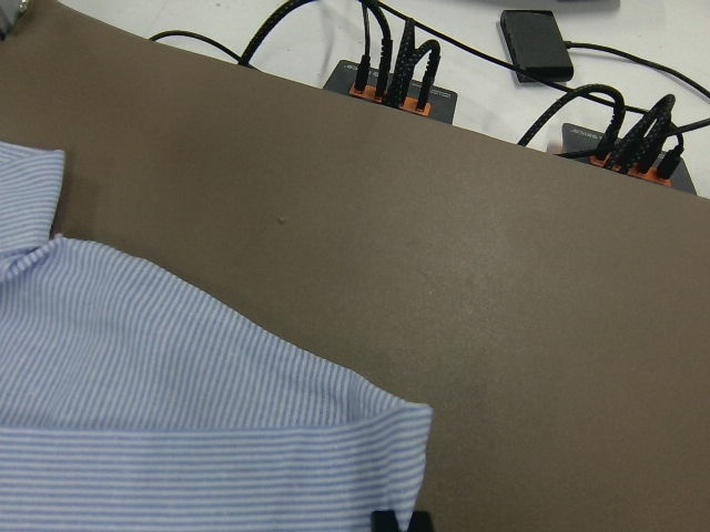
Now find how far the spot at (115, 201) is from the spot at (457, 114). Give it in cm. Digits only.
27.0

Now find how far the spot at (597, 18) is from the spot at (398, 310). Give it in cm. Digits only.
40.1

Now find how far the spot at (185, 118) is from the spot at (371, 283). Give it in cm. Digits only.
12.2

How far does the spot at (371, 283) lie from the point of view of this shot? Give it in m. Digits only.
0.223

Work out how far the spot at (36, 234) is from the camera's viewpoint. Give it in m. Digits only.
0.208

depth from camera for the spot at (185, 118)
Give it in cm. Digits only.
24.8

